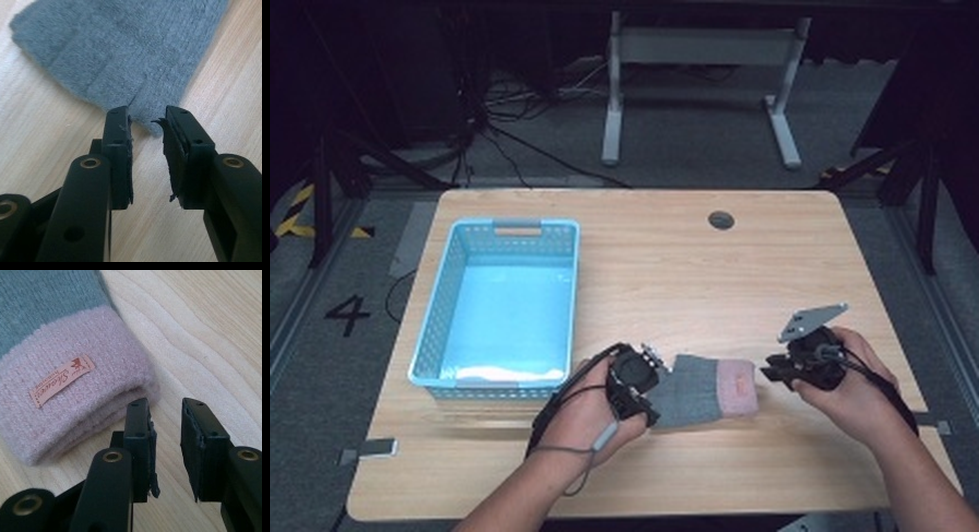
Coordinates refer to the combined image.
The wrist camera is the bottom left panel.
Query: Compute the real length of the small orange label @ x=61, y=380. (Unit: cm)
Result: 3.7 cm
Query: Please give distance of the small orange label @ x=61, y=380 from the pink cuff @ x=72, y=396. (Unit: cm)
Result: 1.0 cm
